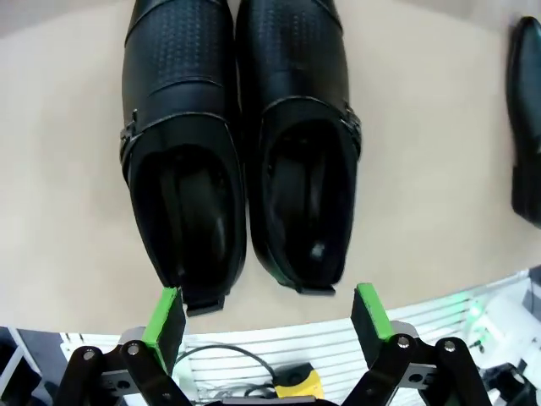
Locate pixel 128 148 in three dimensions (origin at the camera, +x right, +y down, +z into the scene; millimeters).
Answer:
(-72, -33, 151)

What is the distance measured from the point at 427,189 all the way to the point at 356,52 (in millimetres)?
157

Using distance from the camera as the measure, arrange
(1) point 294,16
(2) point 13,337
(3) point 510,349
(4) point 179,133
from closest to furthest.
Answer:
(4) point 179,133
(1) point 294,16
(3) point 510,349
(2) point 13,337

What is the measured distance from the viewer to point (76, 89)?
194mm

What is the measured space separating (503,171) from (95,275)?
0.467m

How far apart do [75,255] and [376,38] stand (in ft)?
1.081

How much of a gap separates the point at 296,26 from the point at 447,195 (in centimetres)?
24.9

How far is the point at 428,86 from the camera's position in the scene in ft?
0.847

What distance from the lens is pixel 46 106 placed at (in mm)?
191

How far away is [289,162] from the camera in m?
0.161

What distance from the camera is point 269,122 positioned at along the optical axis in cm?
15.2

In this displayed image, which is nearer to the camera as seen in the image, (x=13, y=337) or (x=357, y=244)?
(x=357, y=244)

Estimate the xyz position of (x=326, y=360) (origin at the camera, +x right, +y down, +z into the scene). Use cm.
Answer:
(11.5, 27.5, 50.4)

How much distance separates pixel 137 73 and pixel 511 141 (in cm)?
40.2

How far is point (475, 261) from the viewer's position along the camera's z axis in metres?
0.342

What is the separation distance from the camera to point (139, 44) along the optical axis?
15.6 cm

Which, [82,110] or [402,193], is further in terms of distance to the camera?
[402,193]

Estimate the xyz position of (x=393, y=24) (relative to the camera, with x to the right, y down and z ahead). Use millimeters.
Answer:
(121, -173, 232)

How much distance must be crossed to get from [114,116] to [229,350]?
1.260ft

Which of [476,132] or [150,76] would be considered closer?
[150,76]

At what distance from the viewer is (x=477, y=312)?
1.664 ft

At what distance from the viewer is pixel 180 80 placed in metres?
0.146

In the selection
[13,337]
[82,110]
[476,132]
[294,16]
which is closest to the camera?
[294,16]
